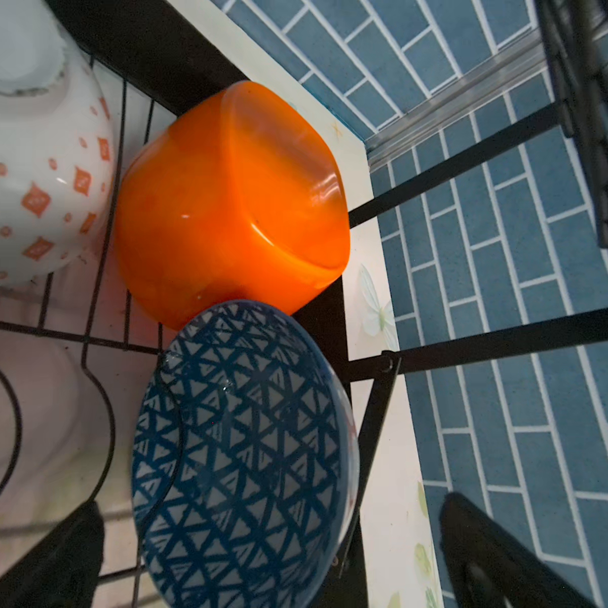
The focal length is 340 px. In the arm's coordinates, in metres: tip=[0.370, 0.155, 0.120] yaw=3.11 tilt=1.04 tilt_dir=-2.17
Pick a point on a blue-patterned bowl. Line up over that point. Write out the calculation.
Blue-patterned bowl: at (244, 471)
Where the gripper would land: (115, 487)
Offset right in the picture: about 0.053 m
Offset up in the picture: about 0.006 m
Picture right, in the arm's axes = (cos(yaw), sin(yaw)) = (cos(3.11), sin(3.11)) = (-1.000, 0.032)
Picture up, in the arm's axes = (-sin(yaw), cos(yaw)) = (-0.032, -1.000)
Move = offset right * picture right + offset up * picture up = 0.053 * (-1.000, 0.032) + 0.006 * (-0.032, -1.000) = (-0.053, -0.004) m
Target = tip + move = (0.370, 0.155) + (-0.053, -0.004) = (0.317, 0.151) m
Length of the move = sqrt((-0.053)^2 + (-0.004)^2) = 0.053 m
Lined up already (within 0.02 m)? 0.053 >= 0.02, so no
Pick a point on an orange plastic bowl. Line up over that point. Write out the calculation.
Orange plastic bowl: at (230, 224)
Where the gripper would land: (115, 487)
Offset right in the picture: about -0.004 m
Offset up in the picture: about 0.092 m
Picture right, in the arm's axes = (cos(yaw), sin(yaw)) = (cos(3.11), sin(3.11)) = (-1.000, 0.032)
Picture up, in the arm's axes = (-sin(yaw), cos(yaw)) = (-0.032, -1.000)
Move = offset right * picture right + offset up * picture up = -0.004 * (-1.000, 0.032) + 0.092 * (-0.032, -1.000) = (0.001, -0.092) m
Target = tip + move = (0.370, 0.155) + (0.001, -0.092) = (0.371, 0.063) m
Length of the move = sqrt(0.001^2 + (-0.092)^2) = 0.092 m
Lined up already (within 0.02 m)? 0.092 >= 0.02, so no
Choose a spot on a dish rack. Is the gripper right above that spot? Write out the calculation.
Dish rack: at (585, 85)
Where the gripper would land: (115, 487)
Offset right in the picture: about 0.031 m
Offset up in the picture: about 0.096 m
Picture right, in the arm's axes = (cos(yaw), sin(yaw)) = (cos(3.11), sin(3.11)) = (-1.000, 0.032)
Picture up, in the arm's axes = (-sin(yaw), cos(yaw)) = (-0.032, -1.000)
Move = offset right * picture right + offset up * picture up = 0.031 * (-1.000, 0.032) + 0.096 * (-0.032, -1.000) = (-0.034, -0.095) m
Target = tip + move = (0.370, 0.155) + (-0.034, -0.095) = (0.336, 0.060) m
Length of the move = sqrt((-0.034)^2 + (-0.095)^2) = 0.101 m
Lined up (within 0.02 m)? 0.101 >= 0.02, so no
